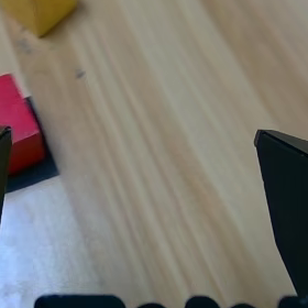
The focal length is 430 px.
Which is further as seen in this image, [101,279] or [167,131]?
[167,131]

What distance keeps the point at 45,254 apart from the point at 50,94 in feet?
0.326

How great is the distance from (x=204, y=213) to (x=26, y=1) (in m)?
0.168

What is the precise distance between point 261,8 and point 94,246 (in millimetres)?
212

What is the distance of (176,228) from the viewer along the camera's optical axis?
0.248 meters

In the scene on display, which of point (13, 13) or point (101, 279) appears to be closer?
point (101, 279)

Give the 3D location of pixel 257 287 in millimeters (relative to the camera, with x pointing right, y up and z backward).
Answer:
(53, -70, -241)

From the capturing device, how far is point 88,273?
23.0cm

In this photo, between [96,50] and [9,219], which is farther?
[96,50]

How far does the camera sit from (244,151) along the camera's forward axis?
0.900 ft

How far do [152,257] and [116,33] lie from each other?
15.3 centimetres

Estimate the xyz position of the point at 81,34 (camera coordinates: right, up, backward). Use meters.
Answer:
(-0.050, 0.083, -0.292)

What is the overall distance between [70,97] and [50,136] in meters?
0.030

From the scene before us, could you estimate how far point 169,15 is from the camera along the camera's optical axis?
12.20 inches

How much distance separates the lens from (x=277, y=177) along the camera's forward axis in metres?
0.121

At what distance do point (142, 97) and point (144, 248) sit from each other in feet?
0.315

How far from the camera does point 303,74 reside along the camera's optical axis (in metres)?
0.305

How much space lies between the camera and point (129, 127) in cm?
26.9

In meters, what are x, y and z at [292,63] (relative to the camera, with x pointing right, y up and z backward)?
(0.094, 0.063, -0.308)

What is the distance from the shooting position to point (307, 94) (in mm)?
299

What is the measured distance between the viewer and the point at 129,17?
0.304 m
